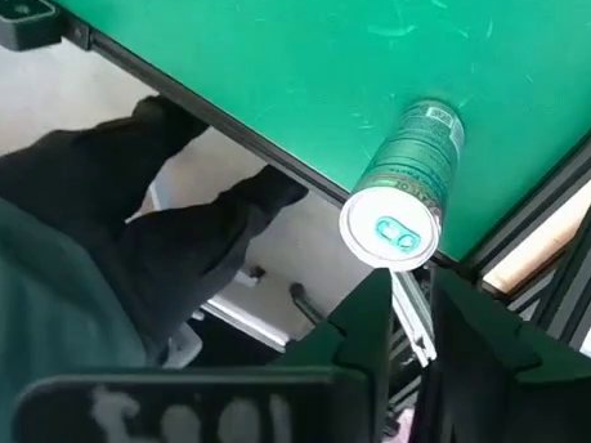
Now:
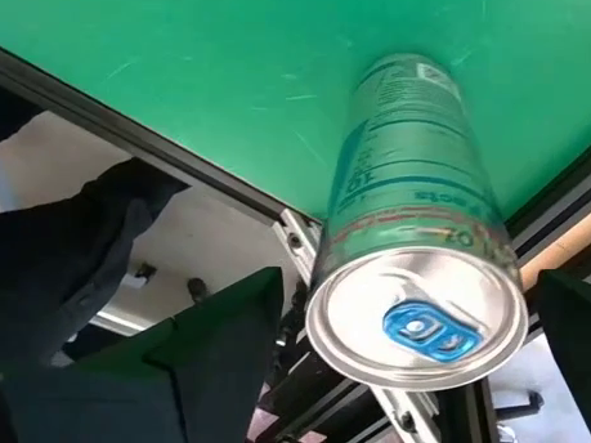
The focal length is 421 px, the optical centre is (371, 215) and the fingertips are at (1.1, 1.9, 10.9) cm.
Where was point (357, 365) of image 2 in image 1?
[365, 250]
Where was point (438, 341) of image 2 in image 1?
[401, 237]
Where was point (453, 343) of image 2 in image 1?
[408, 243]
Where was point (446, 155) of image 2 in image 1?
[419, 155]
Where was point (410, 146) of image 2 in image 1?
[403, 150]
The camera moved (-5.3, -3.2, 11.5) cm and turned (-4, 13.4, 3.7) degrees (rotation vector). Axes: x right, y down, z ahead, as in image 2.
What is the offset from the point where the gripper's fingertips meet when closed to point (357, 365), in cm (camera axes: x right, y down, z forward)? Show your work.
Match in image 1: (365, 250)
Lens distortion: small
With the camera's turn undone = (365, 250) rotated by (4, -13.4, -3.7) degrees = (266, 225)
Parallax in y = 225 - 365 = -140 px
Pixels from centre = 225 - 215 = 10 px
Depth = (focal length × move down - pixels from centre × move ahead) / parallax = (421 × (-3.2) - 10 × 11.5) / (-140) = (-1347.2 - 115) / (-140) = -1462.2 / (-140) = 10.4 cm
Right of the camera = (x - centre x) × depth / focal length = (357 - 371) × 10.4 / 421 = -0.3 cm
Down from the camera = (y - centre y) × depth / focal length = (365 - 215) × 10.4 / 421 = 3.7 cm
Offset = (right, down, depth) - fingertips = (-0.3, 3.7, 10.4) - (1.1, 1.9, 10.9) = (-1.4, 1.8, -0.5) cm
Between the fingers? maybe
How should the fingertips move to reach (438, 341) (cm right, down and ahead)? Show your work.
Match in image 1: (401, 237)
Lens distortion: small
With the camera's turn undone = (401, 237) rotated by (4, -13.4, -3.7) degrees = (302, 209)
Parallax in x = 302 - 438 = -136 px
Pixels from centre = 302 - 371 = -69 px
Depth = (focal length × move right - pixels from centre × move ahead) / parallax = (421 × (-5.3) - (-69) × 11.5) / (-136) = (-2231.3 - (-793.5)) / (-136) = -1437.8 / (-136) = 10.6 cm
Right of the camera = (x - centre x) × depth / focal length = (438 - 371) × 10.6 / 421 = 1.7 cm
Down from the camera = (y - centre y) × depth / focal length = (341 - 215) × 10.6 / 421 = 3.2 cm
Offset = (right, down, depth) - fingertips = (1.7, 3.2, 10.6) - (1.1, 1.9, 10.9) = (0.6, 1.3, -0.3) cm
Between the fingers? maybe
